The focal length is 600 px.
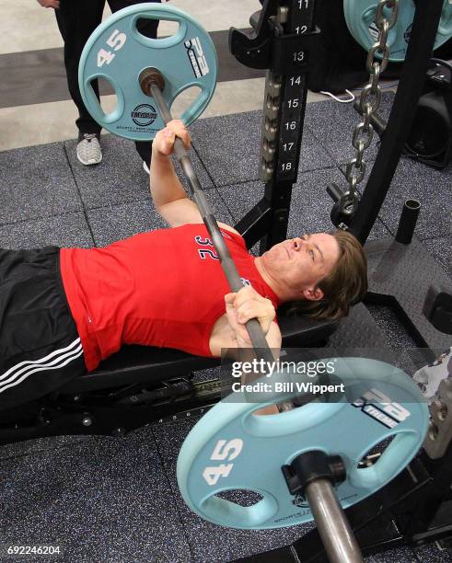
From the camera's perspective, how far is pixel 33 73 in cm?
395

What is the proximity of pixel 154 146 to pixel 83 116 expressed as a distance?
1.38 metres

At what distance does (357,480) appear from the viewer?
1.36 meters

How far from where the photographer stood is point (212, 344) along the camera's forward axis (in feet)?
5.45

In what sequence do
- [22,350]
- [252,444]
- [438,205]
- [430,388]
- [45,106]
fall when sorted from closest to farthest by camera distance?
[252,444] < [22,350] < [430,388] < [438,205] < [45,106]

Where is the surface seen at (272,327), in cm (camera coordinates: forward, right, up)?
(155, 12, -12)

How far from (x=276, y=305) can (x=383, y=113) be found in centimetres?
223

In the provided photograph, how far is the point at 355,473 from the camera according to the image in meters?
1.35

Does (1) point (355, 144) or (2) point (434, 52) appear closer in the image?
(1) point (355, 144)

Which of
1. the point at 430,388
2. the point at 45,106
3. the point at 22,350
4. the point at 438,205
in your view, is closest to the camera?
the point at 22,350

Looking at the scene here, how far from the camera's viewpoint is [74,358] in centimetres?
162

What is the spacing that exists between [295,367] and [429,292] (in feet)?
1.08

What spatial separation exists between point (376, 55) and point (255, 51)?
14.3 inches

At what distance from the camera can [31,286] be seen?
1689 mm

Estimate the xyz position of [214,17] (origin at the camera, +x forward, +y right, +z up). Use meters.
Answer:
(4.61, -0.09, 2.05)

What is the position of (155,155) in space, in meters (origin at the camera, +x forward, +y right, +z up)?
(1.90, -0.23, 0.40)

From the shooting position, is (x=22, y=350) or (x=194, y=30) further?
(x=194, y=30)

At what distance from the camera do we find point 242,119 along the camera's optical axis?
3508mm

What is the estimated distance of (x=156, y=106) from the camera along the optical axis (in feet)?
6.79

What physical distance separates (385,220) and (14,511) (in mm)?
2048

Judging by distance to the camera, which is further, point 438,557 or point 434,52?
point 434,52

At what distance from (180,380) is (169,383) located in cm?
4

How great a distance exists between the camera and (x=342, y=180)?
3102 mm
